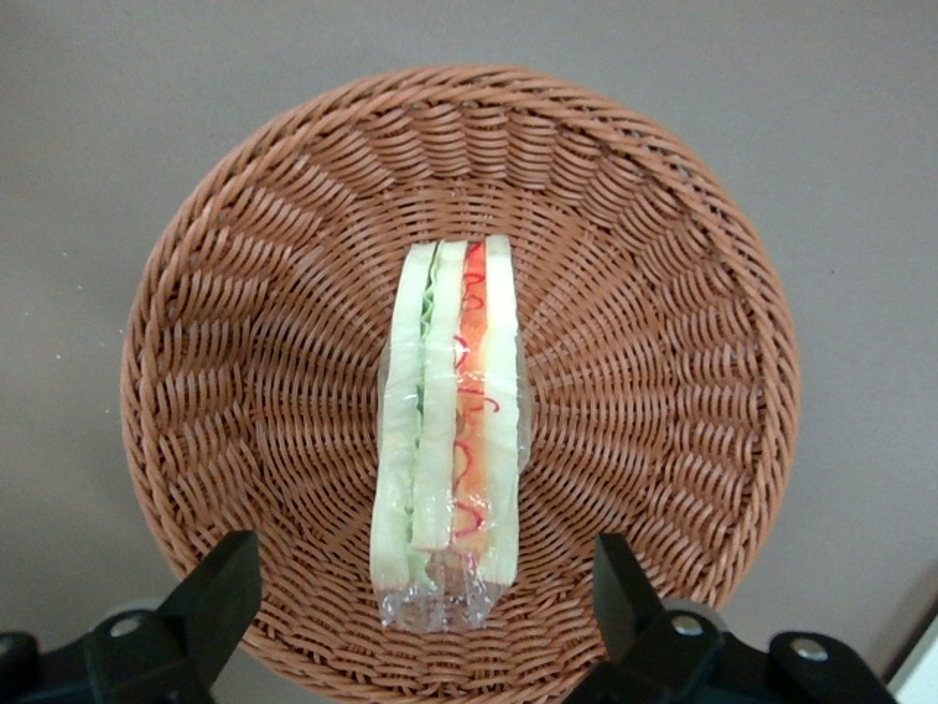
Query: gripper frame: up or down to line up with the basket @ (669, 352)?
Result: up
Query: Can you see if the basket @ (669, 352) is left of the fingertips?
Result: no
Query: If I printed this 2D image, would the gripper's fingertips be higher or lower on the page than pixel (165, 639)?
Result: higher
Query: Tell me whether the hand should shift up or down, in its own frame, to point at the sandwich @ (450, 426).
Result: up
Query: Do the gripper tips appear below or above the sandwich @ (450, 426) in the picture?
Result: below
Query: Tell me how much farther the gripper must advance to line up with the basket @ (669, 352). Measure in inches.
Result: ~5.0 inches
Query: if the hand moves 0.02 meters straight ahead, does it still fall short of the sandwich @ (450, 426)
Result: yes
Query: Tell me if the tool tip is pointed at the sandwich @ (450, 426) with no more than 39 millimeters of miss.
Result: yes
